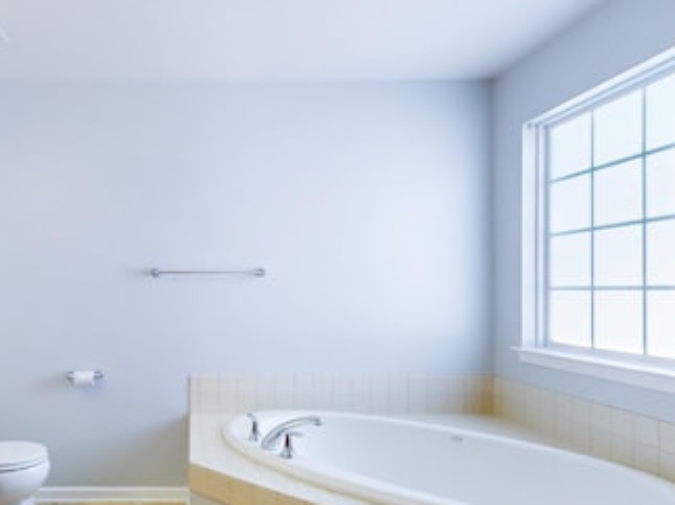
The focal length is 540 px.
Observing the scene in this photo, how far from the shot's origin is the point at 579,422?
8.48ft

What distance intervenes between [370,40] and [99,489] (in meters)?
2.71

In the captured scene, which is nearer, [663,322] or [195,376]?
[663,322]

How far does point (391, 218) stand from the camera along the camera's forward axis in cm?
321

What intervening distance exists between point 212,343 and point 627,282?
6.41 ft

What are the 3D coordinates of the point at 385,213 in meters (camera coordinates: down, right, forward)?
(-0.21, 0.24, 3.20)

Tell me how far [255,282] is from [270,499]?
4.61ft

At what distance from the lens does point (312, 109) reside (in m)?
3.15

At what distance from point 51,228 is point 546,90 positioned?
260cm

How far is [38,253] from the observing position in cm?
276

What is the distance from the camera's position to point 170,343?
9.50ft

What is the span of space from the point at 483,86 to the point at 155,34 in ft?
6.02

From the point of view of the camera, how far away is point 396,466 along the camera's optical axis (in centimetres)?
276

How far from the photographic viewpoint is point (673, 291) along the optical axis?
2.34 meters

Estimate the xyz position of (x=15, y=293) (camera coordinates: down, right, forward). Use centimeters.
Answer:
(22, -178, 271)

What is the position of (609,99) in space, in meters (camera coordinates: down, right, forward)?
(-0.64, 1.11, 2.68)

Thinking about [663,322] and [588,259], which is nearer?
[663,322]

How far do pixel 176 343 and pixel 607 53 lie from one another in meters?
2.37

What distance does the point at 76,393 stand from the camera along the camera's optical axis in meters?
2.75

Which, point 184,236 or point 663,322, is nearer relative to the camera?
point 663,322

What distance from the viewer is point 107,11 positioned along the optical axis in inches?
87.5
